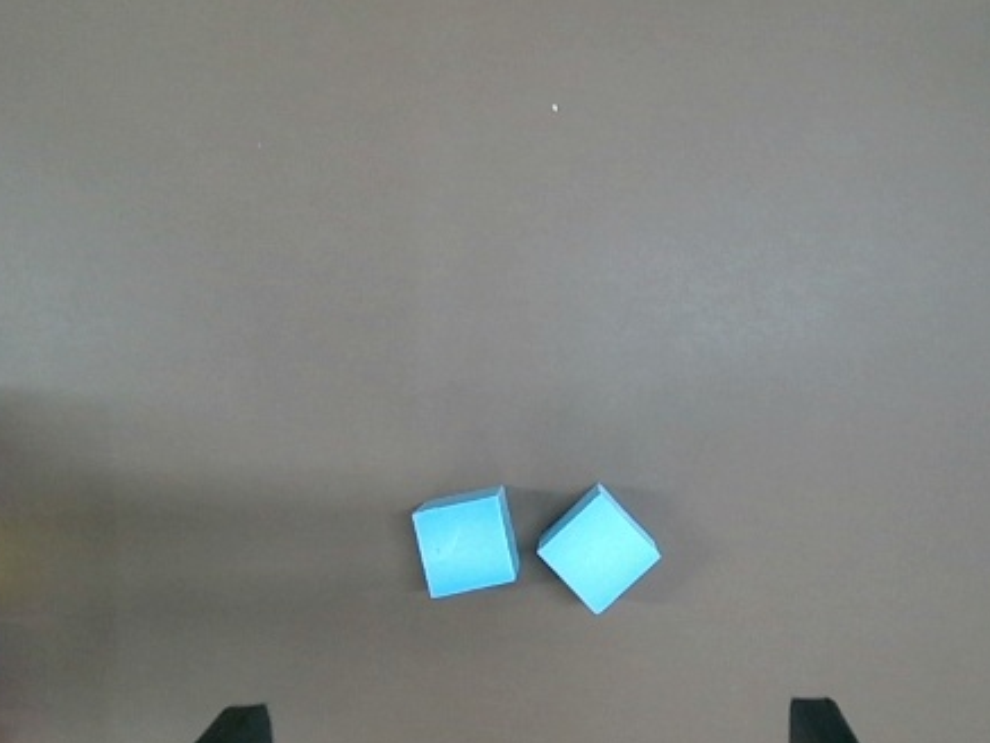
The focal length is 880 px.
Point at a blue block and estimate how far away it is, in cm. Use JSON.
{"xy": [596, 547], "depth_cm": 60.3}
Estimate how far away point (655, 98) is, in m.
0.641
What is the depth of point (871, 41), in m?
0.639
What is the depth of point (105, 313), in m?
0.648
